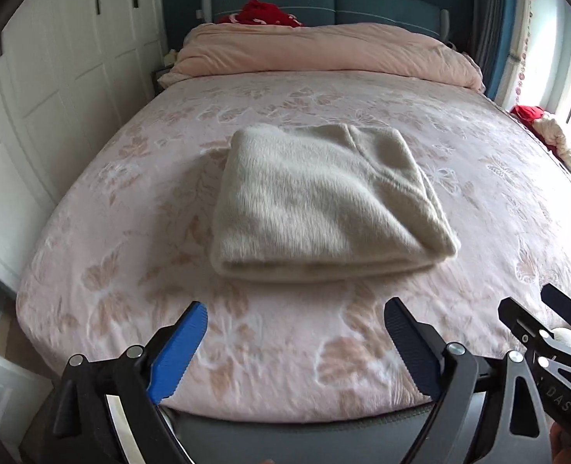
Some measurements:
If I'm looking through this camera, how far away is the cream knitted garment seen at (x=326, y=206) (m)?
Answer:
Around 0.212 m
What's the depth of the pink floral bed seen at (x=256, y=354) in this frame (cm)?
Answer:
Around 19.8 cm
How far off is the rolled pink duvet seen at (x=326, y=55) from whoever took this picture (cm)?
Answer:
Around 78.6 cm
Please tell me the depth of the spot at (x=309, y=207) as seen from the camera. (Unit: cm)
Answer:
Around 21.1 cm
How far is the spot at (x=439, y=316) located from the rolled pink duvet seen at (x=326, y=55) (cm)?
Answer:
Around 101.1 cm
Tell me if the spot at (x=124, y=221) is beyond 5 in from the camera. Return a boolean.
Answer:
True
